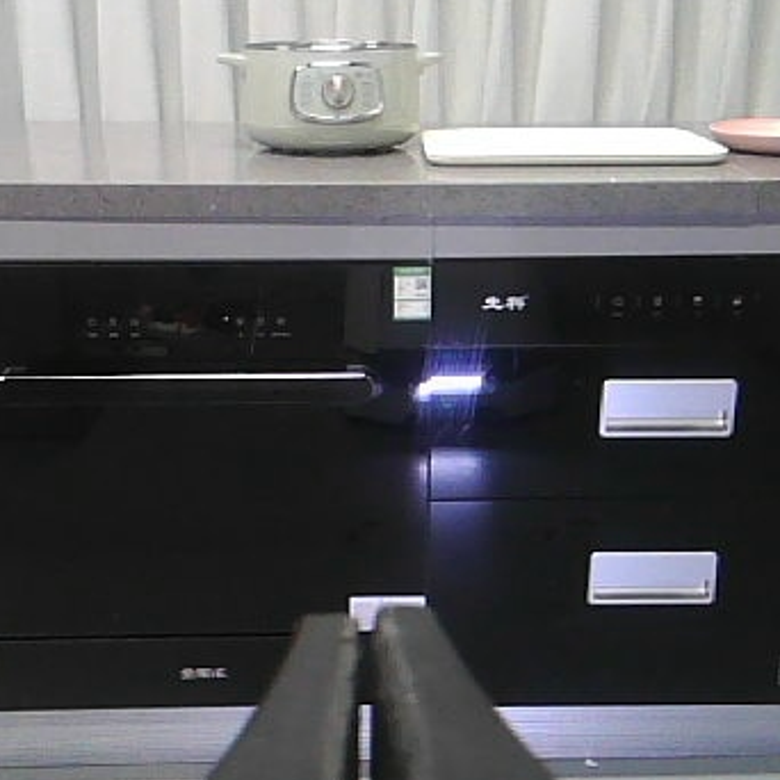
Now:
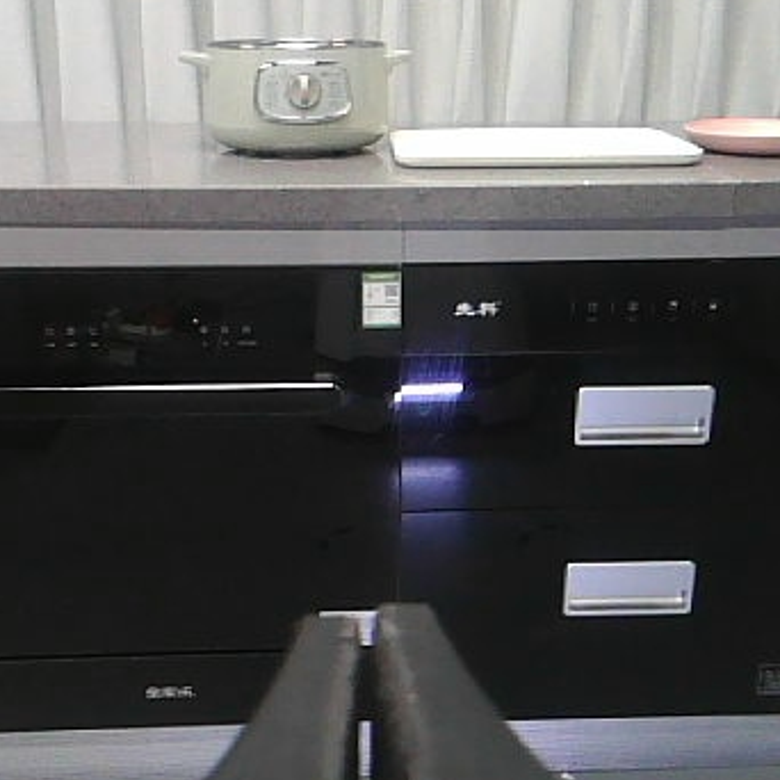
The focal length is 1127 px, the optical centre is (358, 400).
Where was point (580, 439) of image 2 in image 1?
[605, 431]
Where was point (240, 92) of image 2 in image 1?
[276, 92]
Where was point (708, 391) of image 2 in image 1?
[731, 384]
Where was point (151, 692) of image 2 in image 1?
[186, 673]
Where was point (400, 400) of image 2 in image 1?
[427, 391]
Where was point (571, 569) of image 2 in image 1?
[596, 558]
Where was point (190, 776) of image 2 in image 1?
[221, 757]
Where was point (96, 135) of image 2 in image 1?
[136, 134]
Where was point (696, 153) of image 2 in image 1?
[721, 153]
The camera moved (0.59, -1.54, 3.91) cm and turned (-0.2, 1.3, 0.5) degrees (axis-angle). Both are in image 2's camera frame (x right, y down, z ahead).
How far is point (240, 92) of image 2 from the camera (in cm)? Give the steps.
Same point in image 1: (276, 92)
Lens distortion: small
Corrected for the turn = (276, 92) rotated by (0.2, -1.3, -0.5) degrees = (247, 88)
Shift in x = 247 − 240 = 7 px, too small to triangulate
Depth by eye ≈ 141.0 cm
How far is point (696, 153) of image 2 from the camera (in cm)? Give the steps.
Same point in image 1: (721, 153)
Lens distortion: small
Corrected for the turn = (721, 153) rotated by (0.2, -1.3, -0.5) degrees = (691, 148)
Shift in x = 691 − 696 = -5 px, too small to triangulate
Depth by eye ≈ 137.1 cm
